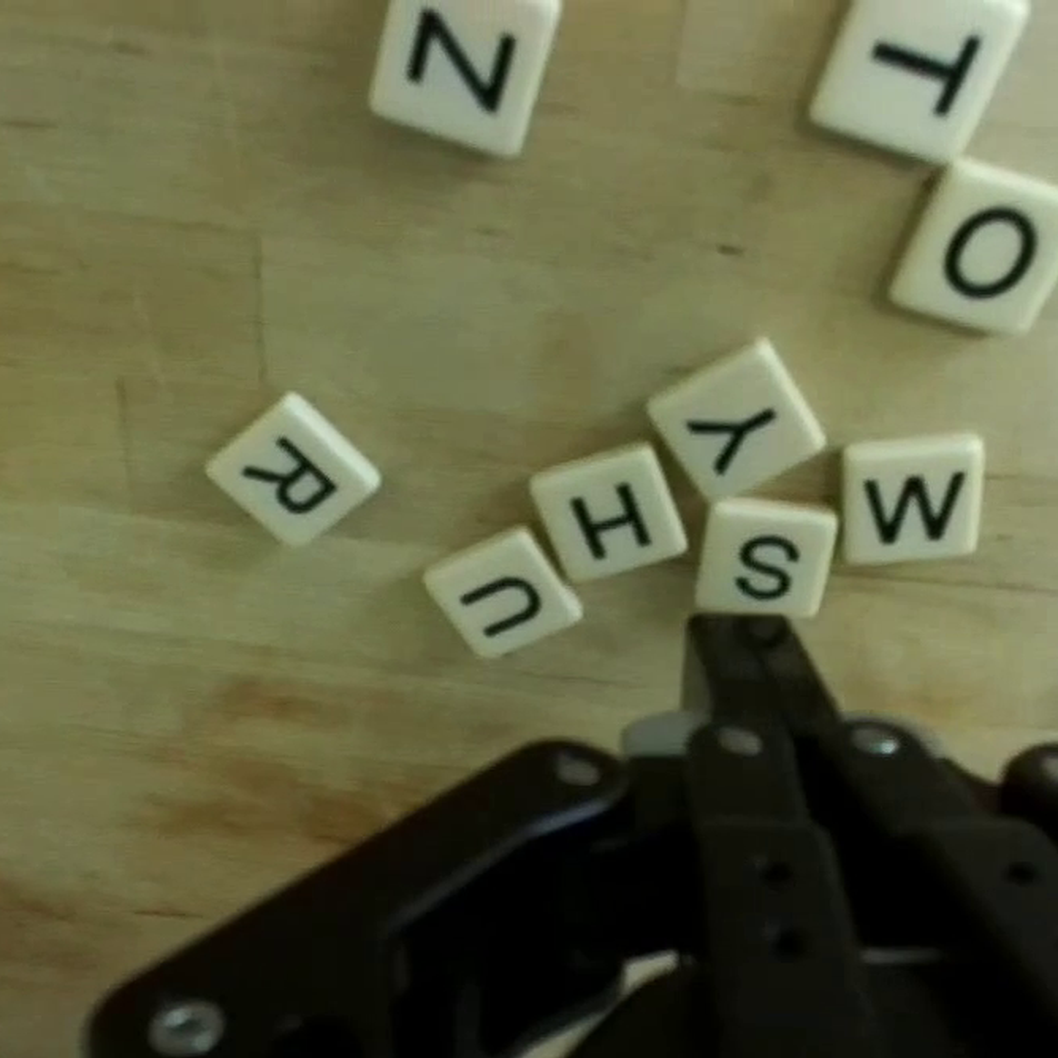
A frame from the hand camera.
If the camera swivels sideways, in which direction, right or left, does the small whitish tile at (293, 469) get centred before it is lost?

Left

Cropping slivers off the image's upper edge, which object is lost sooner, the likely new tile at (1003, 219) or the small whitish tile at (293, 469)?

The likely new tile

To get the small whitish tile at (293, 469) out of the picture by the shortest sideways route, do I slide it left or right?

Left

